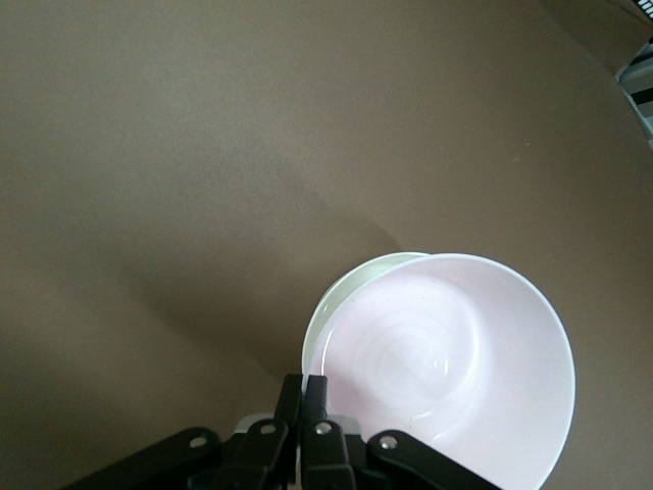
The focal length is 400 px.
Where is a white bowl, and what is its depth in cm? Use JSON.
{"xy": [443, 347], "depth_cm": 19.2}
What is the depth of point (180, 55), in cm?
22.4
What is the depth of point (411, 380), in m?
0.193
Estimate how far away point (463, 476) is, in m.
0.095
